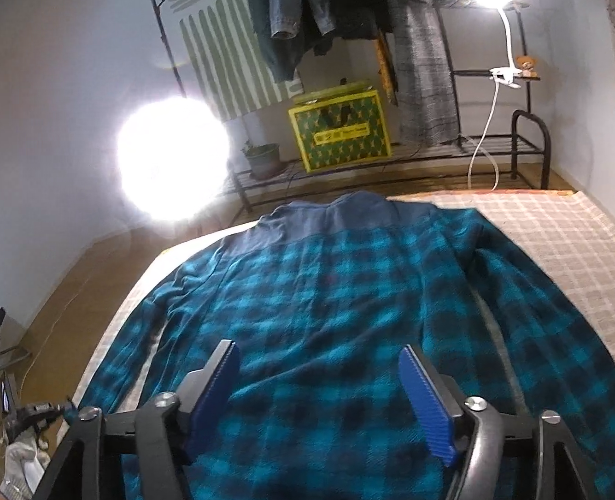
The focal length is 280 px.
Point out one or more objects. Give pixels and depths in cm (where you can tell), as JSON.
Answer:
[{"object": "beige checked cover", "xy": [590, 244]}, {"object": "yellow-green box", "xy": [339, 131], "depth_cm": 98.0}]

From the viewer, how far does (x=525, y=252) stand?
1.166ft

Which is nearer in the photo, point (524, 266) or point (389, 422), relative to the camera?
point (389, 422)

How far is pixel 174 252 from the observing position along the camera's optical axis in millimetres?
749

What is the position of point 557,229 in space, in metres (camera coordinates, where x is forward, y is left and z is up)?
(0.389, -0.480, 0.049)

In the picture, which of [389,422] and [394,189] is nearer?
[389,422]

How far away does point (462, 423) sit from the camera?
5.8 centimetres

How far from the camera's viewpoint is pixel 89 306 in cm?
135.0

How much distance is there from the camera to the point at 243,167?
4.211ft

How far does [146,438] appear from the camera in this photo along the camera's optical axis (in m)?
0.05

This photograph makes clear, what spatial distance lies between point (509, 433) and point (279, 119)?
4.018 feet

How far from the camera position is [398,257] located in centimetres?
43.3

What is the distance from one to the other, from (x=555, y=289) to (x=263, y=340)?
16.83 inches

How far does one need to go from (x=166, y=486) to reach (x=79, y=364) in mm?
1516

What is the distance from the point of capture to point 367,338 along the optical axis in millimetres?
331

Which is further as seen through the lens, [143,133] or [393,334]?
[143,133]

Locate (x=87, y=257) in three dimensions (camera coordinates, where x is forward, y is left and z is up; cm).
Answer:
(198.5, 196.7, -2.9)

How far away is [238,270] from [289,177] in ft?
2.34
